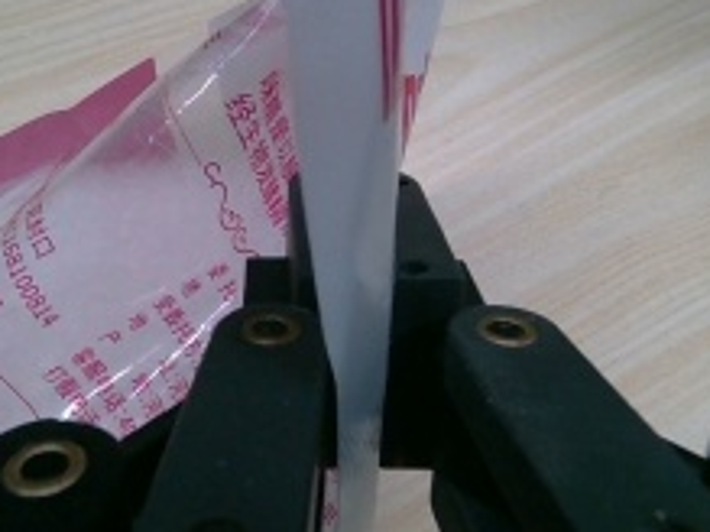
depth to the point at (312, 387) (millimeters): 68
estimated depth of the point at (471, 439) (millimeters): 75
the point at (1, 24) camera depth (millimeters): 205
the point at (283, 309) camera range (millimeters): 81
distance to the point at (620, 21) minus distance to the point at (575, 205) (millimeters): 39
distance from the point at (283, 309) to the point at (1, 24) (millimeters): 179
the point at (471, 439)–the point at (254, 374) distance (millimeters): 24
